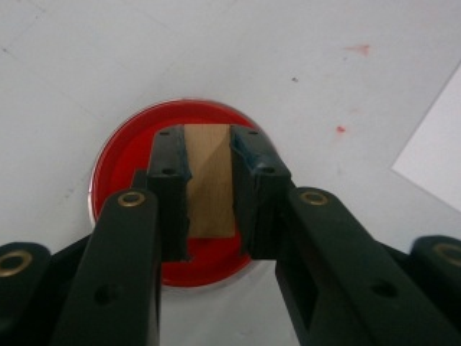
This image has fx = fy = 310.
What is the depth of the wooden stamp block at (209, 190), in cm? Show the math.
Physical size ≈ 3.7 cm
Opposite edges: (206, 125), (212, 238)
Apparent size = √((212 − 206)² + (238 − 125)²) = 113 px
Depth = focal length × physical size ÷ apparent size = 310 × 3.7 ÷ 113 = 10.2 cm
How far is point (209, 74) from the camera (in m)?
0.153
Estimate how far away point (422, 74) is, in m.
0.144
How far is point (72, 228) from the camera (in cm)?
13.9
